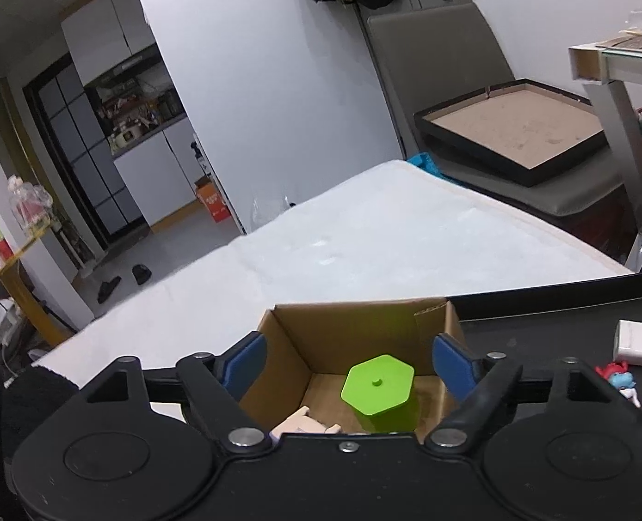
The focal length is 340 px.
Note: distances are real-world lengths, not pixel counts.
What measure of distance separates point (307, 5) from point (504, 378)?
1.629 metres

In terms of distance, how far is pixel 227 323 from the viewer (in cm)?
47.6

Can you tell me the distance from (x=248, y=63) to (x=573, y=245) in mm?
1414

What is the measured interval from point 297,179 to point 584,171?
1.273m

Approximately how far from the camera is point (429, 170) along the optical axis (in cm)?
65.8

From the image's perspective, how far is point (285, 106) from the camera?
1.419m

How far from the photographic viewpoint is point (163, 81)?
2.422m

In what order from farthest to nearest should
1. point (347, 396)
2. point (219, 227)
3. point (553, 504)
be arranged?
point (219, 227) > point (347, 396) > point (553, 504)

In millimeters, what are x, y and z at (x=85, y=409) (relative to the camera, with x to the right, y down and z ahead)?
(-52, 33, 58)

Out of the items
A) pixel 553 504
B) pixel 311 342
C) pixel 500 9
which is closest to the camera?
pixel 553 504

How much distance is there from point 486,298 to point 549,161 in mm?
339

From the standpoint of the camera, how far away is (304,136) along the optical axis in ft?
4.931

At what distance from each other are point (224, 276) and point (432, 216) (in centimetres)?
36.3

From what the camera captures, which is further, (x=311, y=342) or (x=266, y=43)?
(x=266, y=43)

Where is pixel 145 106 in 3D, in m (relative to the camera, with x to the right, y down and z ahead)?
(-1.490, -1.258, 2.401)

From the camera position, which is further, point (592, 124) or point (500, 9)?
point (500, 9)

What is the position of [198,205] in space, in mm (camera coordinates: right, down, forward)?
(-967, -423, 2567)

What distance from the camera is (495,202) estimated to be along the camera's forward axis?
441 mm

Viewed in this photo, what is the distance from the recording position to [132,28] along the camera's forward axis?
1.894 m

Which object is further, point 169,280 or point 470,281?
point 169,280

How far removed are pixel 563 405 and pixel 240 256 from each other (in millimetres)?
612

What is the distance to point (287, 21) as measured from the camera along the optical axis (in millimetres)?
1236

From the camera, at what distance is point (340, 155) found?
5.208 feet
